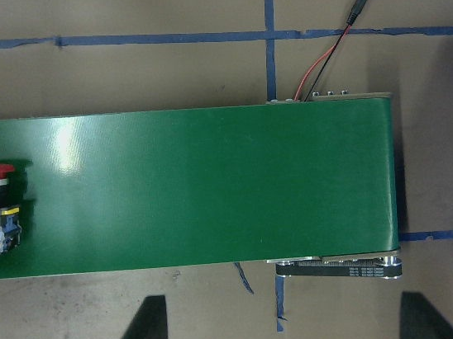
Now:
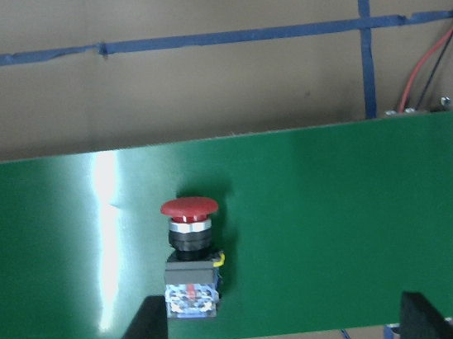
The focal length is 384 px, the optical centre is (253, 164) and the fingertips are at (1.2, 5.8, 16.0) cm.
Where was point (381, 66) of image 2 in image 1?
[281, 68]
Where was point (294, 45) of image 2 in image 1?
[214, 48]
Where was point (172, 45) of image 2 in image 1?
[115, 42]
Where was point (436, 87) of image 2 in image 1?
[323, 87]
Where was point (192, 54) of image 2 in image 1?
[131, 49]
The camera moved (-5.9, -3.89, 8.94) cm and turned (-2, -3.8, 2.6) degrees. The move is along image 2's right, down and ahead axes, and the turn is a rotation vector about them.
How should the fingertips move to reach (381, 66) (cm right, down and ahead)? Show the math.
In image 1: (281, 68)
Lens distortion: small
With the camera's turn undone = (281, 68) rotated by (2, 3.8, -2.6) degrees = (302, 51)
Shift in x = 302 − 381 = -79 px
Pixels from centre = 302 − 253 = 49 px
Depth = (focal length × move right − pixels from centre × move ahead) / shift = (384 × (-5.9) − 49 × 8.94) / (-79) = (-2265.6 − 438.06) / (-79) = -2703.66 / (-79) = 34.2 cm
Right of the camera = (x − centre x) × depth / focal length = (381 − 253) × 34.2 / 384 = 11.4 cm
Down from the camera = (y − centre y) × depth / focal length = (66 − 164) × 34.2 / 384 = -8.7 cm
Offset = (right, down, depth) − fingertips = (11.4, -8.7, 34.2) − (1.2, 5.8, 16.0) = (10.2, -14.5, 18.2) cm
Between the fingers? no
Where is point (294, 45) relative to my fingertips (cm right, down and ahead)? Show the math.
In image 1: (214, 48)
Lens distortion: small
With the camera's turn undone = (214, 48) rotated by (2, 3.8, -2.6) degrees = (234, 35)
Shift in x = 234 − 294 = -60 px
Pixels from centre = 234 − 253 = -19 px
Depth = (focal length × move right − pixels from centre × move ahead) / shift = (384 × (-5.9) − (-19) × 8.94) / (-60) = (-2265.6 − (-169.86)) / (-60) = -2095.74 / (-60) = 34.9 cm
Right of the camera = (x − centre x) × depth / focal length = (294 − 253) × 34.9 / 384 = 3.7 cm
Down from the camera = (y − centre y) × depth / focal length = (45 − 164) × 34.9 / 384 = -10.8 cm
Offset = (right, down, depth) − fingertips = (3.7, -10.8, 34.9) − (1.2, 5.8, 16.0) = (2.5, -16.6, 18.9) cm
Between the fingers? no
